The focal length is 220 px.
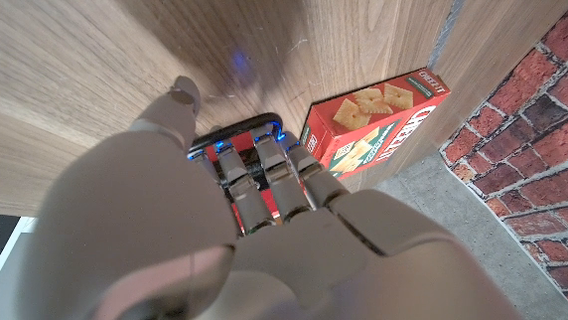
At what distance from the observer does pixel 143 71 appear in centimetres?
14.8

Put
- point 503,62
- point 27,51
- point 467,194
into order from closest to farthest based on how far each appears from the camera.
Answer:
point 27,51, point 503,62, point 467,194

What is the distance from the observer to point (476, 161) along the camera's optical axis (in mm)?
823

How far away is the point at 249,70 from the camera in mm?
191

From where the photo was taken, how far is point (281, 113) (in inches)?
10.23

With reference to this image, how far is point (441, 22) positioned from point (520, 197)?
2.440ft

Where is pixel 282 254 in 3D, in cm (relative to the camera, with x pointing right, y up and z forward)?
(-0.1, -2.6, 6.5)

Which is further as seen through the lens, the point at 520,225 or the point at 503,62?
the point at 520,225

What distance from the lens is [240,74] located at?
190mm

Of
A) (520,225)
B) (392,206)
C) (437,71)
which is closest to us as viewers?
(392,206)

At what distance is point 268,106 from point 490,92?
0.673m

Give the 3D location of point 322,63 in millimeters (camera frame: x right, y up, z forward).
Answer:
(36, 87, 228)

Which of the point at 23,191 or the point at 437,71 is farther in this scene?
the point at 437,71

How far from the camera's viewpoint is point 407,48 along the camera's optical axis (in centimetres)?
28.2

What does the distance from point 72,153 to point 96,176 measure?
17.5 centimetres

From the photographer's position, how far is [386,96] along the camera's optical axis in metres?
0.296

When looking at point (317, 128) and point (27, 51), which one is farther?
point (317, 128)

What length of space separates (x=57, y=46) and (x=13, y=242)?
487mm

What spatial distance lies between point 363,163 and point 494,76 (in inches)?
14.97

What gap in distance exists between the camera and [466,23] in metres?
0.303

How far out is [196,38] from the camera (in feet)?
0.490

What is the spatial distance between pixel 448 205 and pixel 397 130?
77.2 centimetres

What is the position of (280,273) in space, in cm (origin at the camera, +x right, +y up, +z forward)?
(-0.1, -2.9, 6.1)
